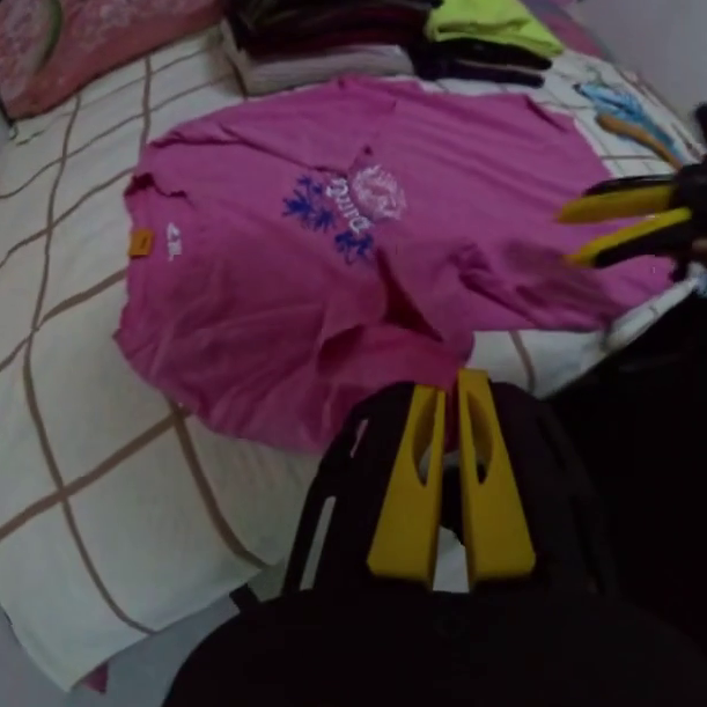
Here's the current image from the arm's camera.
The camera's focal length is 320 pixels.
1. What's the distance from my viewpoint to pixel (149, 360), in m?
Pixel (149, 360) sits about 0.318 m away.
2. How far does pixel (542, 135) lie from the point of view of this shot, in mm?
Around 488 mm.
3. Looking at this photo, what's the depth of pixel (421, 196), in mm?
I'd say 401 mm.
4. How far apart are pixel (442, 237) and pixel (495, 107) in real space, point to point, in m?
About 0.396 m apart.
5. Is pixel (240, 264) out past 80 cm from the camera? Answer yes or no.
No
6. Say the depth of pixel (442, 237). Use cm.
Approximately 38.2 cm.
